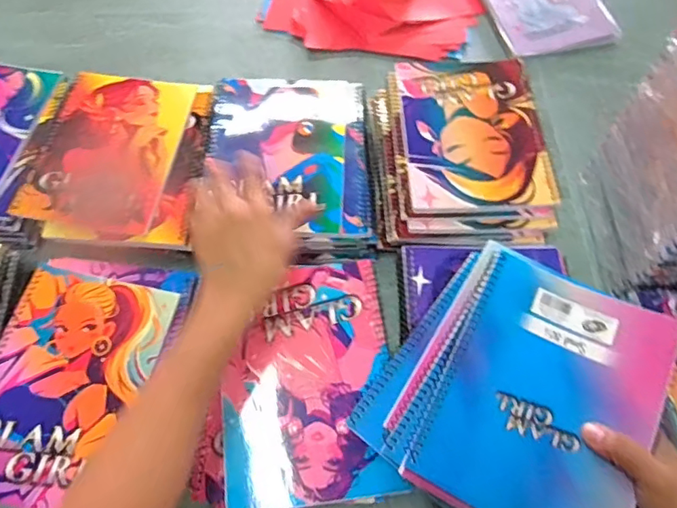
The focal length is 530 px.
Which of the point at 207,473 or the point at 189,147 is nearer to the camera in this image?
the point at 207,473

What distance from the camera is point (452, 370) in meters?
0.433

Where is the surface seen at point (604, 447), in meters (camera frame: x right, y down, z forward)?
(0.187, 0.135, 0.396)

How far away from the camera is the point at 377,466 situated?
1.469 feet

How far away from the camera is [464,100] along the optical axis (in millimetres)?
601

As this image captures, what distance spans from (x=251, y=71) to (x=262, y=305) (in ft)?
1.211

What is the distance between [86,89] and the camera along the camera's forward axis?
1.993ft

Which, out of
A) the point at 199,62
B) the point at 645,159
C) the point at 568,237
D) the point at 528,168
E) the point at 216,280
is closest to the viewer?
the point at 216,280

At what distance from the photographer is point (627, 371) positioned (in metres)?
0.424

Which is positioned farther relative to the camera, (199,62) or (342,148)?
(199,62)

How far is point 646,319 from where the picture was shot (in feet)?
1.441

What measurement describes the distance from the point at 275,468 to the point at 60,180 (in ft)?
1.227

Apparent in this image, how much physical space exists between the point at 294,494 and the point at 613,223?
410 mm

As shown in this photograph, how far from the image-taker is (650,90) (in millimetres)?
475

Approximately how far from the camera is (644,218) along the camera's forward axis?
508 mm

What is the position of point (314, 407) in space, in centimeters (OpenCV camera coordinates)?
(-2.1, 12.8, 45.8)

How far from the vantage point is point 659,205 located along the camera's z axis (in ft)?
1.583

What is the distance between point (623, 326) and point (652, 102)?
7.90 inches

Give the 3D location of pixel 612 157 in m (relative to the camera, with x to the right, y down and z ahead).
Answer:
(0.280, -0.101, 0.557)

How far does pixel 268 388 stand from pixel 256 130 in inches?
11.04

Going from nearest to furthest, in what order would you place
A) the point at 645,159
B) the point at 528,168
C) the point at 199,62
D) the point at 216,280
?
the point at 216,280
the point at 645,159
the point at 528,168
the point at 199,62

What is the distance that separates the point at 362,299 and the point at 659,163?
0.285 m

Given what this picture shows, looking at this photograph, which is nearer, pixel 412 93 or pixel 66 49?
pixel 412 93
